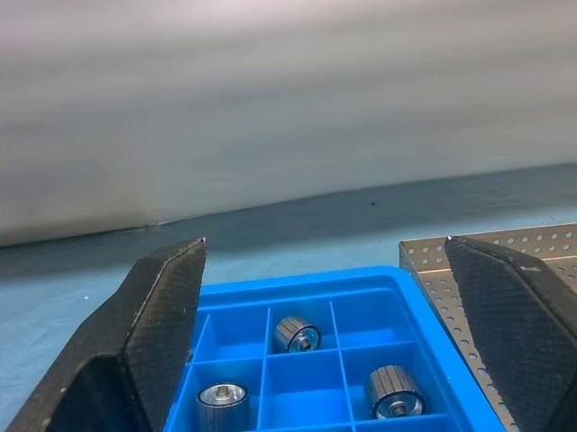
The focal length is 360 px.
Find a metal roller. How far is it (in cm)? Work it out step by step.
Position in the image: (393, 395)
Edge pixels: (365, 394), (418, 389)
Size in the image = sqrt((418 - 365)**2 + (394 - 389)**2) = 53 px
Actual size ~ 3.2 cm
Distance from the camera = focal length * actual size / size in the image = 360 * 3.2 / 53 = 21.7 cm
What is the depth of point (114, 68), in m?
0.519
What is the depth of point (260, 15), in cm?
49.9
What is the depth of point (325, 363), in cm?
24.5
